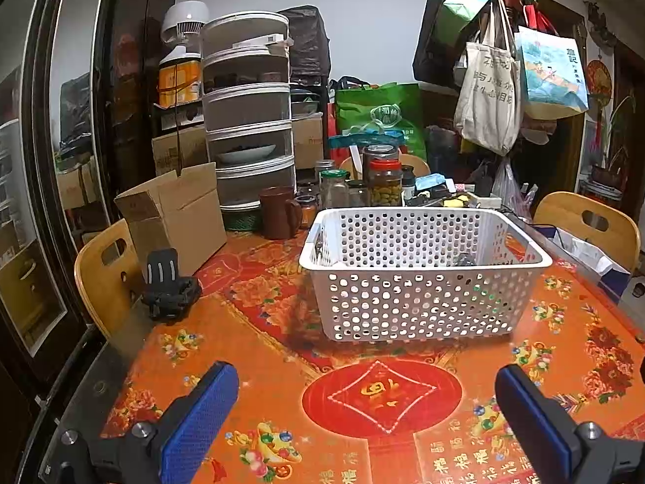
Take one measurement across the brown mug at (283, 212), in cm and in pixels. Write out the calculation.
Actual size ≈ 9.1 cm
Opposite edges: (261, 215), (300, 211)
Size in pixels = √((300 − 261)² + (215 − 211)²) = 39 px
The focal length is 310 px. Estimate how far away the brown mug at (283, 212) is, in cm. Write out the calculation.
Distance = focal length × actual size / size in pixels = 310 × 9.1 / 39 = 72.3 cm
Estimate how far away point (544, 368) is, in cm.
33.6
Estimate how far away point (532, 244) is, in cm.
36.4
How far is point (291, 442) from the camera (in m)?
0.267
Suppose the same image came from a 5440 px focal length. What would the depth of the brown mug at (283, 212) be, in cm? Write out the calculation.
Distance = focal length × actual size / size in pixels = 5440 × 9.1 / 39 = 1269.3 cm
